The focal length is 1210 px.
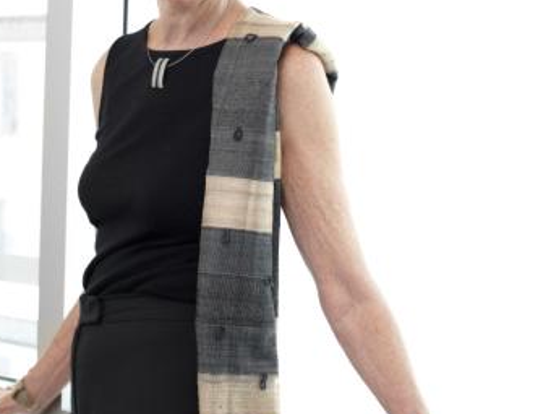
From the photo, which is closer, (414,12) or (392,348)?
(392,348)

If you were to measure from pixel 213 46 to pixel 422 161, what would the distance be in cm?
36

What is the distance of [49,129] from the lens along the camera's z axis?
6.42 feet

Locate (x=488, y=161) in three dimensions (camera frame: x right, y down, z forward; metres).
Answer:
(0.29, -0.06, 1.66)

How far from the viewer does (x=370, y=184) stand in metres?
1.77

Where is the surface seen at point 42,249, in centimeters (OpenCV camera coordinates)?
(-38, 7, 198)

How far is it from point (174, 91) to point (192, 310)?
0.28 metres

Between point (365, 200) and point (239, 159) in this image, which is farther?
point (365, 200)

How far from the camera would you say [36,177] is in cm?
219

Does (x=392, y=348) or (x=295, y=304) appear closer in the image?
(x=392, y=348)

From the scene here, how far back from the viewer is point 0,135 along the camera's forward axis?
2252mm

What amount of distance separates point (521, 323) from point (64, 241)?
0.74 metres

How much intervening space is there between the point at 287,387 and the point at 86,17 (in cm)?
67

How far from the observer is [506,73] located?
1641mm

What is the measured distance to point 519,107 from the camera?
1.63 meters

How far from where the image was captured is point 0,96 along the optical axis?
225 centimetres

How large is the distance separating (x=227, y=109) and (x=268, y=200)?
122mm

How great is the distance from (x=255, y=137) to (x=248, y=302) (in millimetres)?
200

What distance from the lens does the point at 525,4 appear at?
162 cm

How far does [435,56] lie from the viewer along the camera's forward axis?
5.58ft

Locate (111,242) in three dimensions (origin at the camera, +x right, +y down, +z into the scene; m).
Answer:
(-0.22, 0.05, 1.60)
